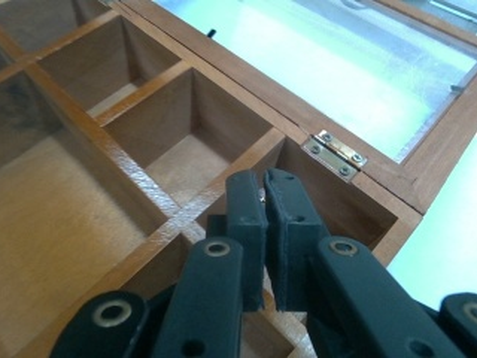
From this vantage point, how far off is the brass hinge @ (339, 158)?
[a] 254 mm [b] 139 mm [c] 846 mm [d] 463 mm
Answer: [b]
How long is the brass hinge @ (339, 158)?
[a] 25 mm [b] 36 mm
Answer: [a]
